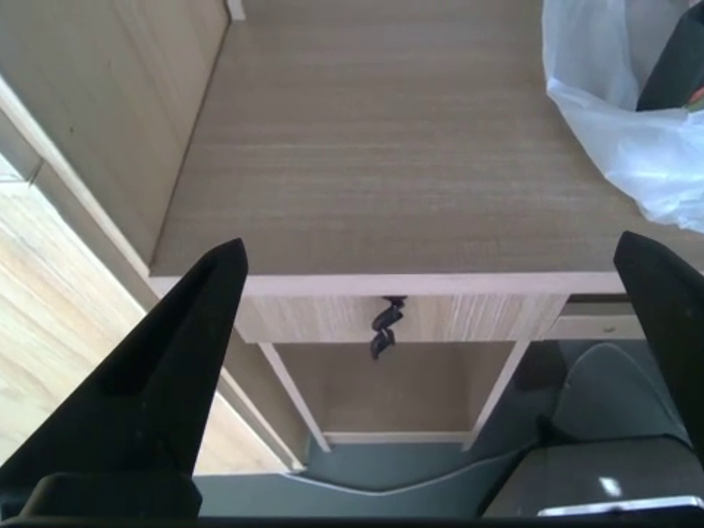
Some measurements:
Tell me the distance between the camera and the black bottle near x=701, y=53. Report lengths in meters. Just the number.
0.311
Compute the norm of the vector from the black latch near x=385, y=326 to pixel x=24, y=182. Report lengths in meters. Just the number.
0.228
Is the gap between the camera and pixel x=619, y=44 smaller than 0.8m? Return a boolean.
true
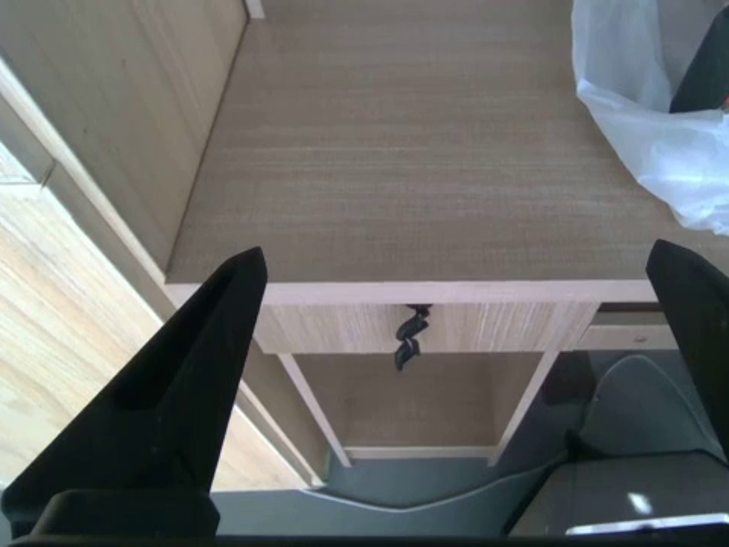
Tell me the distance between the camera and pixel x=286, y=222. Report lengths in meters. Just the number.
0.350
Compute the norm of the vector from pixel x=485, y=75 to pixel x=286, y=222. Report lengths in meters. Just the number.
0.222
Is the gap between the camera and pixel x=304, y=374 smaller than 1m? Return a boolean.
true
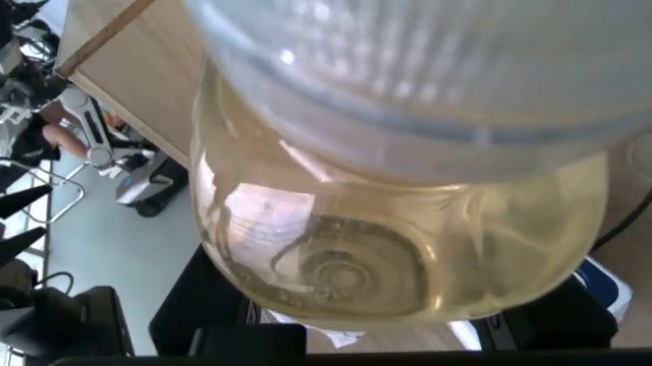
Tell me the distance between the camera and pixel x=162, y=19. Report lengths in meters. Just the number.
0.532
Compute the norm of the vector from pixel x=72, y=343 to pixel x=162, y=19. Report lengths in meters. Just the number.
0.525
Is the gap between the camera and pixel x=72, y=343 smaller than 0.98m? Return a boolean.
true
